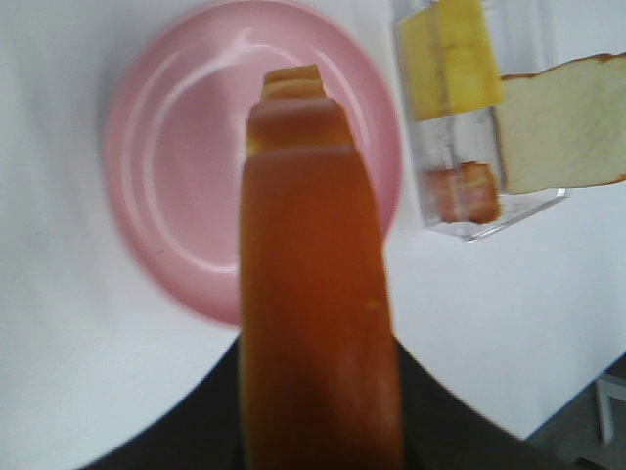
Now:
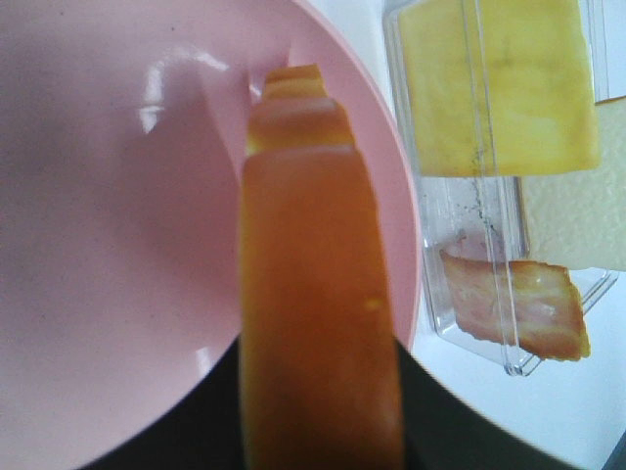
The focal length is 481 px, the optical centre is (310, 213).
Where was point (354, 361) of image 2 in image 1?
on the gripper
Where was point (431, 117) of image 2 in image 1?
[418, 83]
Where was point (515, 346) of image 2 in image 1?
[467, 221]
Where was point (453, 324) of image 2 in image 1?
[439, 222]
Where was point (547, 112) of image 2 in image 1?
[472, 73]
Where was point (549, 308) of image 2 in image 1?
[481, 191]
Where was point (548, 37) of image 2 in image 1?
[469, 31]
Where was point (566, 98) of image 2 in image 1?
[481, 64]
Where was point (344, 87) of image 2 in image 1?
[360, 62]
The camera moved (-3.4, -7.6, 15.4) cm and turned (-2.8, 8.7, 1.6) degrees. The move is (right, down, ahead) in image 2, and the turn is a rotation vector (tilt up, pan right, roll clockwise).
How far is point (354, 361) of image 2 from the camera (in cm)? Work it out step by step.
In image 1: it moves with the camera, so can't triangulate
Depth ≈ 6.0 cm
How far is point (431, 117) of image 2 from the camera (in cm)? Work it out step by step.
In image 1: (418, 83)
Lens distortion: small
With the camera's turn undone = (418, 83) rotated by (2.8, -8.7, -1.6) degrees = (340, 59)
Disparity in x = 340 - 431 = -91 px
Pixels from centre = 340 - 310 = 30 px
Depth = (focal length * move right - pixels from centre * move ahead) / disparity = (481 * (-3.4) - 30 * 15.4) / (-91) = (-1635.4 - 462) / (-91) = -2097.4 / (-91) = 23.0 cm
